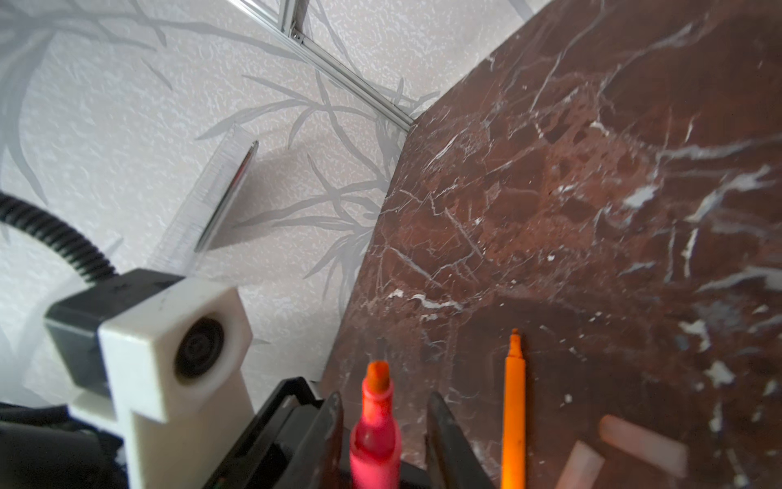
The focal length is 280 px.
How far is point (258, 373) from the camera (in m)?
0.640
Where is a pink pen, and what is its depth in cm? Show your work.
Location: (376, 437)
Endpoints: (356, 425), (398, 425)
Size in the image = 398 - 356 = 42 px
Physical size ≈ 1.2 cm
Distance from the camera = focal length · physical size / size in the image = 280 · 1.2 / 42 = 8.0 cm
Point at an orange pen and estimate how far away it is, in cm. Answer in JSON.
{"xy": [514, 443], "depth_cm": 21.5}
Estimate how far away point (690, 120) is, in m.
0.210
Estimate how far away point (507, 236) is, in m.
0.320
